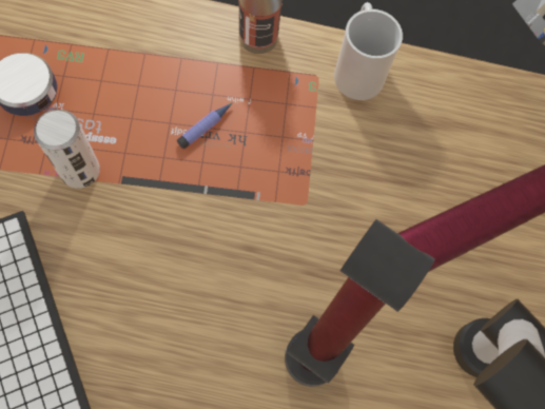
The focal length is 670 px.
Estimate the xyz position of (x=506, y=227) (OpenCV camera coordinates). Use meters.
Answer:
(0.205, 0.020, 0.579)

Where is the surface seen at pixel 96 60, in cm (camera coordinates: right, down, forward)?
(-25.5, -20.9, 97.8)

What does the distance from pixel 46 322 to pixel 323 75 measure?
0.51m

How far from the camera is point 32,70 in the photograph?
3.046 ft

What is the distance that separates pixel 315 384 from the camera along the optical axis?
31.89 inches

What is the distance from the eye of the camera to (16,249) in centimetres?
86.2

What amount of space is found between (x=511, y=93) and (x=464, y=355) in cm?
41.3

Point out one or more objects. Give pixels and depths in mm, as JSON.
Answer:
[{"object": "can", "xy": [66, 148], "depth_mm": 792}, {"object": "marker", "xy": [201, 127], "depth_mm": 933}, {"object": "mug", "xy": [372, 40], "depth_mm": 958}]

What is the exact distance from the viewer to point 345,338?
0.66 meters

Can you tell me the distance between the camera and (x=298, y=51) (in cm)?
100.3

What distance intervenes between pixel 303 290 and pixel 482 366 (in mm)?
244

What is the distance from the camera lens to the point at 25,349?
0.82m

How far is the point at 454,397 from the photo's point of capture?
33.23 inches

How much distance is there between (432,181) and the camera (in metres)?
0.94
